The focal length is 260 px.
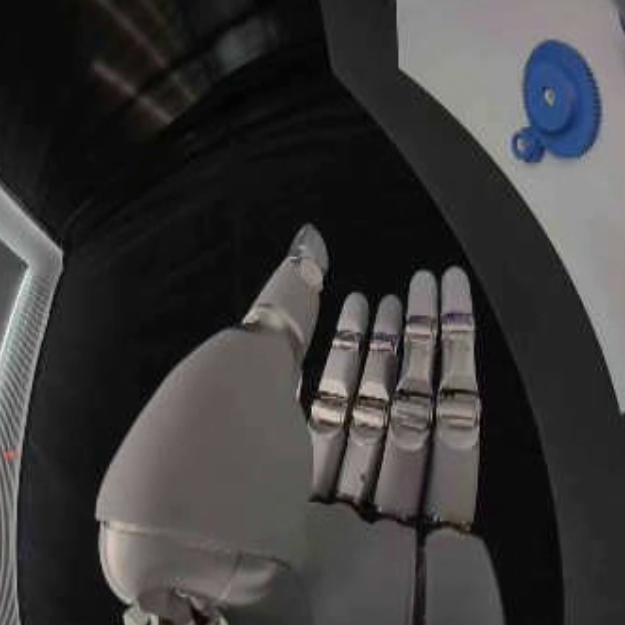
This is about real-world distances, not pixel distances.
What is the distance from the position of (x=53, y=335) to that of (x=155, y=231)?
89.2 cm

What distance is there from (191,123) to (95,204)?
818 mm

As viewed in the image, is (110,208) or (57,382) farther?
(110,208)

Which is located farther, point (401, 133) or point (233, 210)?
point (233, 210)

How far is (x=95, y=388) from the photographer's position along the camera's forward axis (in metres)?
0.817

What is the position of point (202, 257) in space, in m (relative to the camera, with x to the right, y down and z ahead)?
(-0.416, -0.177, 0.925)

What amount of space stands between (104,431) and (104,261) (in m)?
0.813

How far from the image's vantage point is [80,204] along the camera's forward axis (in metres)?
1.217

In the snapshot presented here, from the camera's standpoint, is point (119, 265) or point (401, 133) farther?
point (119, 265)

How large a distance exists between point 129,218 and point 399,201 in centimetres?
138.9

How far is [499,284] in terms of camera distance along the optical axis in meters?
0.240

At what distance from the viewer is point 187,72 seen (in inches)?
37.68

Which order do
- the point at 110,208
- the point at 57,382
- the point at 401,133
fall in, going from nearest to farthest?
the point at 401,133 → the point at 57,382 → the point at 110,208

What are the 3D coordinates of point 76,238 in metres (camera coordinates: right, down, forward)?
(-1.695, -0.501, 1.357)

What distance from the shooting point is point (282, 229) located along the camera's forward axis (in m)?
0.882

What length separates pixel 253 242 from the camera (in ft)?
2.922

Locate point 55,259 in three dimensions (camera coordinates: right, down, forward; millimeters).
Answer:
(-1781, -373, 1228)

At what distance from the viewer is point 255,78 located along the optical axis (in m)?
1.092

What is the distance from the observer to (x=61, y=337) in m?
1.011

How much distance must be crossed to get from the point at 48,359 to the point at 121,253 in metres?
0.723

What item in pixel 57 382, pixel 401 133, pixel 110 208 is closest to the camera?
pixel 401 133

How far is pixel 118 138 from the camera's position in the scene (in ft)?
3.455

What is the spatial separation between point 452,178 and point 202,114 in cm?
135.3
